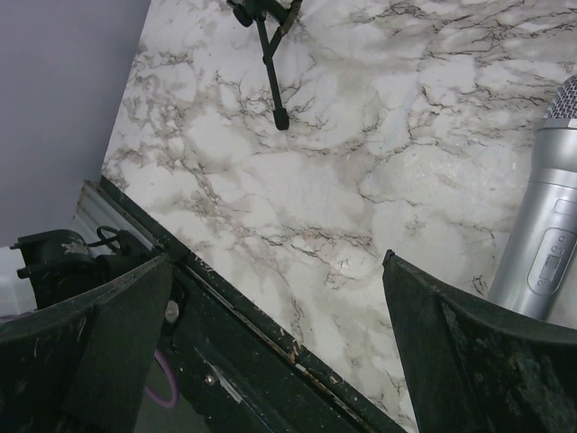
The grey microphone lies to the gripper's right.
The along-axis distance from the fingertips to the grey microphone works out to 2 centimeters.
